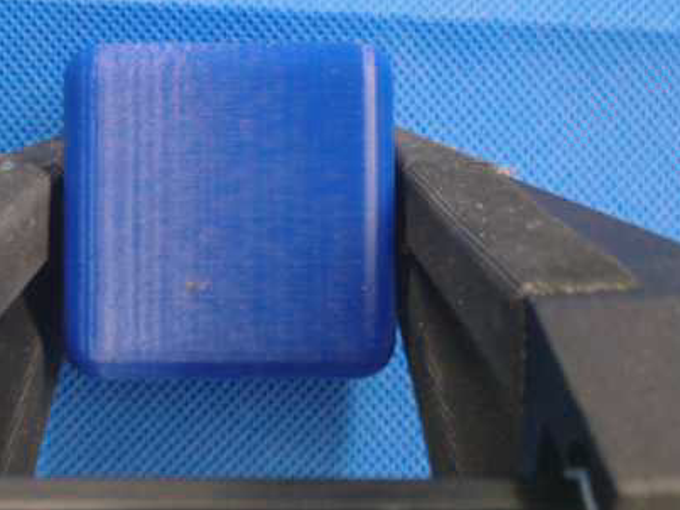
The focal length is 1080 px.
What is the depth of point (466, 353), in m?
0.129
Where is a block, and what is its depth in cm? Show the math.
Location: (230, 174)
Edges: (228, 44), (228, 377)
Size in pixels = 377 - 44 = 333 px
True size ≈ 4.1 cm
Distance from the camera = focal length × true size / size in pixels = 1080 × 4.1 / 333 = 13.3 cm
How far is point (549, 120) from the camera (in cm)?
17.4
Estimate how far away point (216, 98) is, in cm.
13.5
